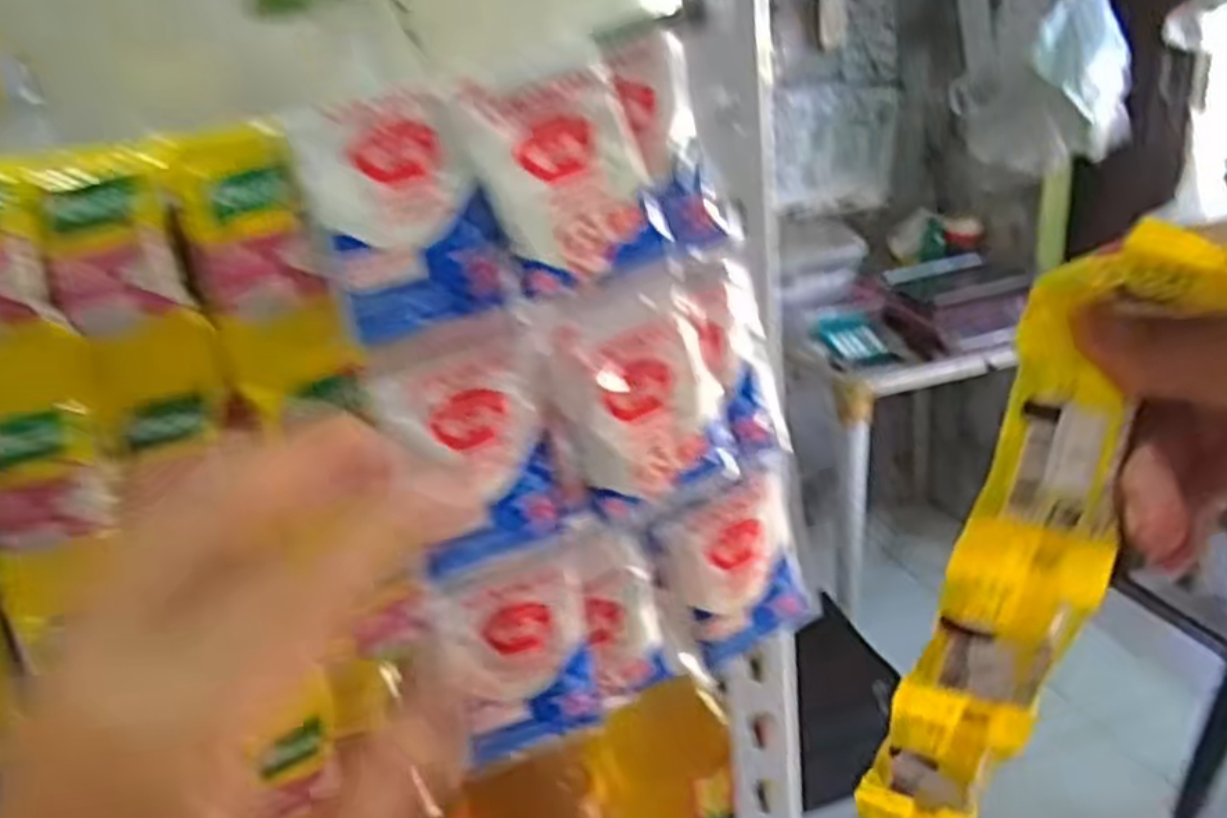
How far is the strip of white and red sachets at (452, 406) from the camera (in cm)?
33.3
